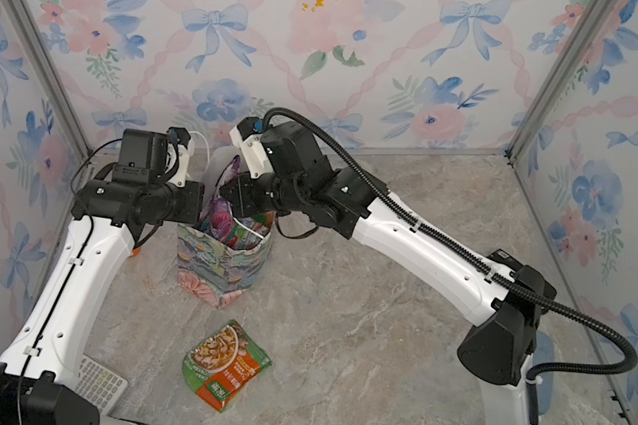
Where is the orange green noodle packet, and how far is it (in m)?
(222, 363), 0.862 m
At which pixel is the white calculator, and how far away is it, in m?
(98, 384), 0.834 m
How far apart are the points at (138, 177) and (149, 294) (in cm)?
45.1
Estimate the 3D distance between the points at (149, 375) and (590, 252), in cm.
96.0
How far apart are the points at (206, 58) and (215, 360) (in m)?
0.67
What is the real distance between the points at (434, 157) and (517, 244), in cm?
31.3
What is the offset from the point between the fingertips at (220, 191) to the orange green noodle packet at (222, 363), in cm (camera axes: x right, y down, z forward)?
-0.9, 32.8, 10.3
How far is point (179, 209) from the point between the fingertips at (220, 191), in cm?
9.5
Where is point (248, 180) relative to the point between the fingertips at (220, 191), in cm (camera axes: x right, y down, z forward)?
5.2, -1.5, -9.0
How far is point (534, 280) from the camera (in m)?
0.50
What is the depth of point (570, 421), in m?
0.81
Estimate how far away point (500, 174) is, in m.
1.19
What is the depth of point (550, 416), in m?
0.81
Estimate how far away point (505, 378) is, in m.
0.51
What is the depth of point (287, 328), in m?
0.92
